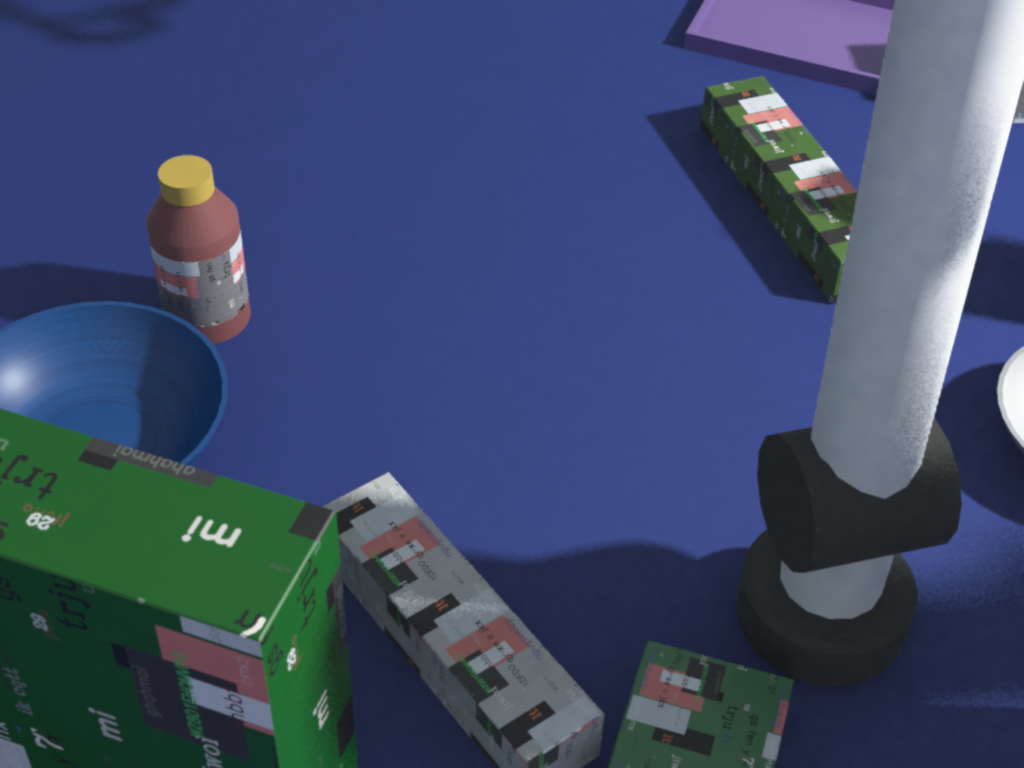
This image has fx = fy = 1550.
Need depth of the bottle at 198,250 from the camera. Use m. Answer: Around 0.887 meters.
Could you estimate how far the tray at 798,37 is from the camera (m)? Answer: Around 1.185 meters.
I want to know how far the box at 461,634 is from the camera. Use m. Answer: Around 0.751 meters.
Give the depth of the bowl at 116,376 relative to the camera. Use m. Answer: Around 0.906 meters.
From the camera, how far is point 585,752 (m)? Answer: Around 0.736 meters.
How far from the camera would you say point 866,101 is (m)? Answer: Around 1.134 meters.
